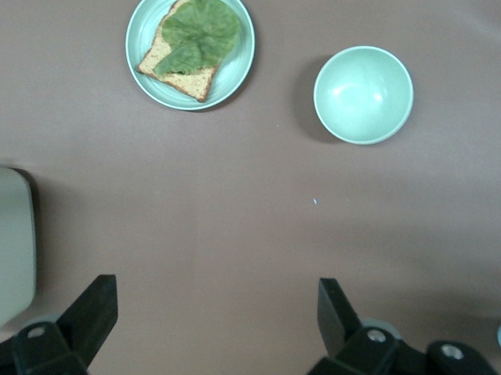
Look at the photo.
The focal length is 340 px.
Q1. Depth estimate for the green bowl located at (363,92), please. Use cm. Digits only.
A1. 51.5

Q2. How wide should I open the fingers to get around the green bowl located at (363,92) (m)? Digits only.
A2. 0.135

